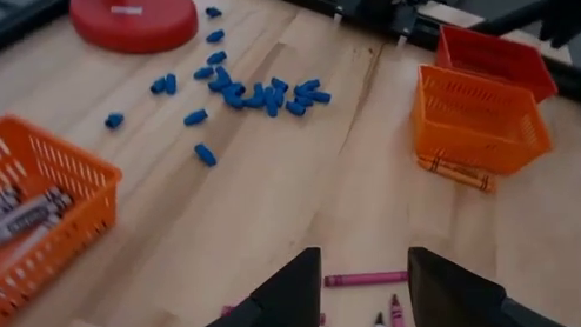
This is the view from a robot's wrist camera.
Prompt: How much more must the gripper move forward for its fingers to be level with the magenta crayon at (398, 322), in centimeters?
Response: The magenta crayon at (398, 322) is 16.3 cm ahead.

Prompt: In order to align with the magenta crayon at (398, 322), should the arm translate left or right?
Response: Confirmed: right.

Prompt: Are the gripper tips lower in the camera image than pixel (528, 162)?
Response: Yes.

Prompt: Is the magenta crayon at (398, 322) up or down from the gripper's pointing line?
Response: Move the gripper down.

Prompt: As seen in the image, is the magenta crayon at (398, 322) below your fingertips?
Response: Yes.

